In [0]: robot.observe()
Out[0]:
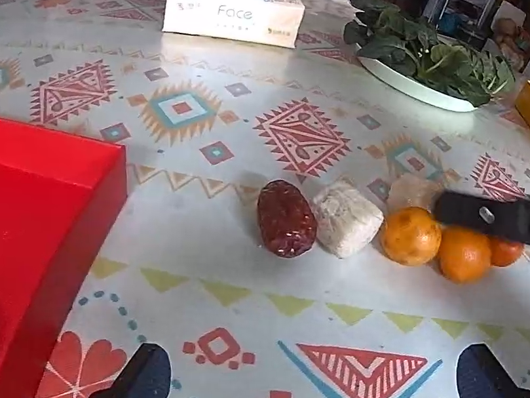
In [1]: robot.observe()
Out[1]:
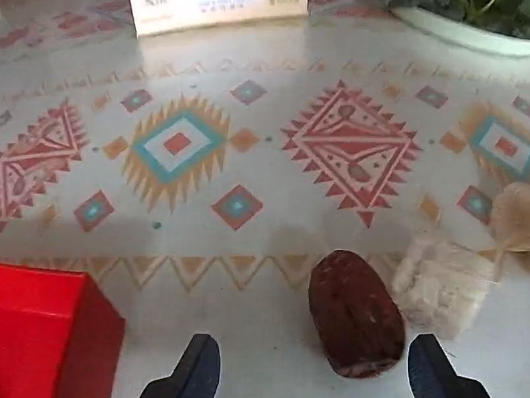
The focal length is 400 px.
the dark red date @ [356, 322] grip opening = 26 millimeters
